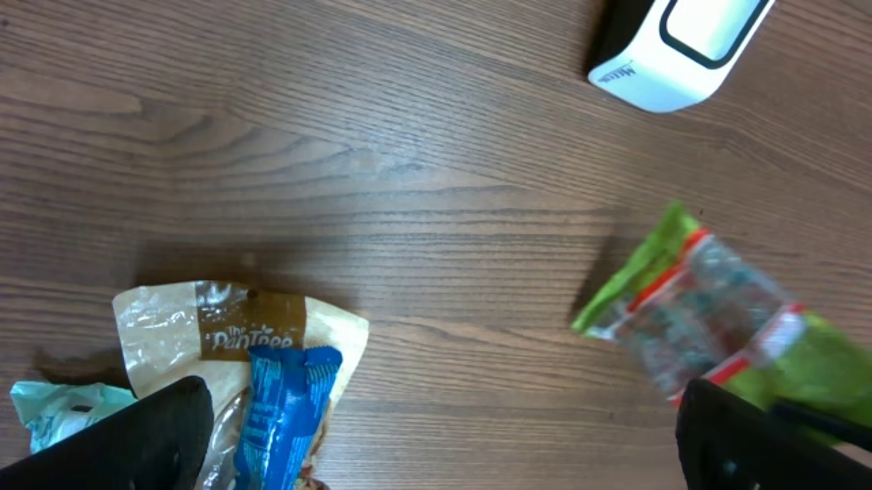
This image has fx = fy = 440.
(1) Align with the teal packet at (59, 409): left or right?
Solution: Left
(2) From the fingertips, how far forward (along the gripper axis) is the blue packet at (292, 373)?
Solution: 132 millimetres
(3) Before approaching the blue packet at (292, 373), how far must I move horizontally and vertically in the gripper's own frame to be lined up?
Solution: Left: 87 millimetres / down: 112 millimetres
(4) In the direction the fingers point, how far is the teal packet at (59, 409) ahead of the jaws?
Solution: 118 millimetres
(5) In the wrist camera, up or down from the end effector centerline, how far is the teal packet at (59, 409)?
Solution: Down: 128 millimetres
